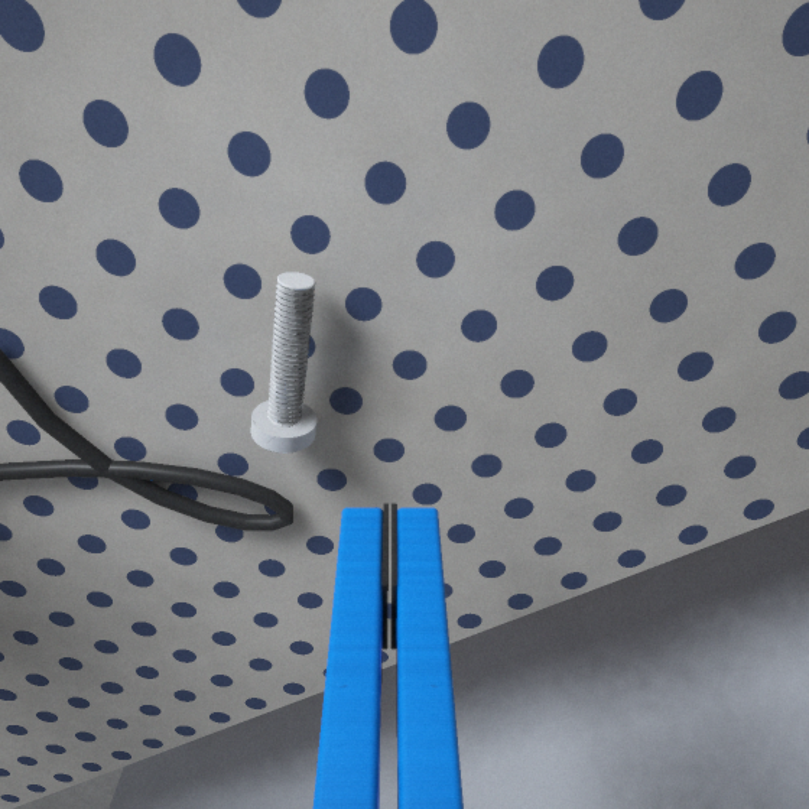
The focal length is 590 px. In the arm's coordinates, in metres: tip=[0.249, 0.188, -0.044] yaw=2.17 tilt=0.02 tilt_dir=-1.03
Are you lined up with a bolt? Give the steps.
Bolt: pixel (288, 370)
Spot straight below the gripper: (393, 420)
Offset right in the image: about -0.029 m
Offset up in the image: about 0.027 m
Image right, in the arm's axes = (cos(yaw), sin(yaw)) = (cos(2.17), sin(2.17)) = (-0.564, 0.826)
Image up, in the arm's axes = (-sin(yaw), cos(yaw)) = (-0.826, -0.564)
Move = offset right * image right + offset up * image up = -0.029 * (-0.564, 0.826) + 0.027 * (-0.826, -0.564) = (-0.006, -0.039) m
Goal = tip + move = (0.249, 0.188) + (-0.006, -0.039) = (0.243, 0.149) m
Distance to move = sqrt((-0.006)^2 + (-0.039)^2) = 0.039 m
Lined up (within 0.02 m)? 0.039 >= 0.02, so no
